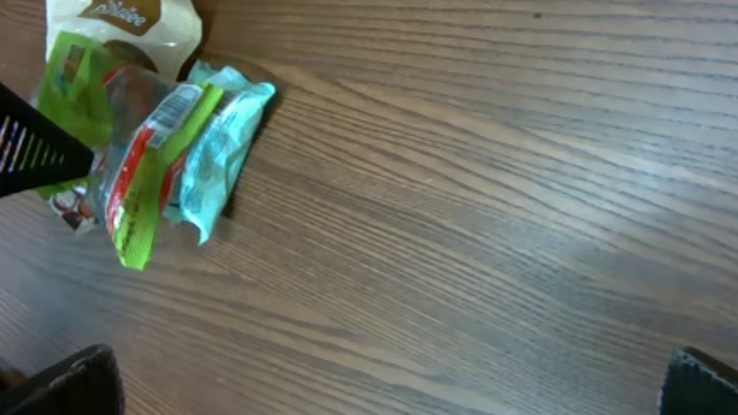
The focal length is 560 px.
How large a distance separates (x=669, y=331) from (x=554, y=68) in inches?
6.34

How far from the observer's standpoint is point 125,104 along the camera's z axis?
0.40 m

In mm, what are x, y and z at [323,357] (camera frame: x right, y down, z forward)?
(-31, 105, 402)

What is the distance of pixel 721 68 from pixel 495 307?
18.4 centimetres

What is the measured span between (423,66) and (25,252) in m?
0.45

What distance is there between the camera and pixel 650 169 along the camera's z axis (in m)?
0.30

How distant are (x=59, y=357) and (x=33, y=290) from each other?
0.07 metres

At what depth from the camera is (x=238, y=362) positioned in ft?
1.44

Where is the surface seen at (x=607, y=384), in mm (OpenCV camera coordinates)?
(134, 99, 315)

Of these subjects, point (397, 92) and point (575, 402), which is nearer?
point (575, 402)

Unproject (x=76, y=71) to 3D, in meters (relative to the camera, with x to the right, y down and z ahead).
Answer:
(-0.229, -0.107, 0.438)

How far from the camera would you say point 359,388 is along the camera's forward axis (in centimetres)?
38.9

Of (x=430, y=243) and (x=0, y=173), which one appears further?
(x=430, y=243)

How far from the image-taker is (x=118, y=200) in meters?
0.38

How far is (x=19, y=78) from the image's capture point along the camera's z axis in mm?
569

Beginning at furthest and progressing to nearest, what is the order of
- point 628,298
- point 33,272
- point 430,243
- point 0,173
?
1. point 33,272
2. point 430,243
3. point 628,298
4. point 0,173

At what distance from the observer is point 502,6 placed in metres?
0.34

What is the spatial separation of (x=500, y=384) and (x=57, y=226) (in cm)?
43.4

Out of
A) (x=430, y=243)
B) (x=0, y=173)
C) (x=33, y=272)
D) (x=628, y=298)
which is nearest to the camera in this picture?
(x=0, y=173)

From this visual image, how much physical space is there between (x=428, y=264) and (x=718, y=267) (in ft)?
0.54

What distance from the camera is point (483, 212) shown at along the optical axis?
347mm

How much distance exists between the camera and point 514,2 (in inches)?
13.20
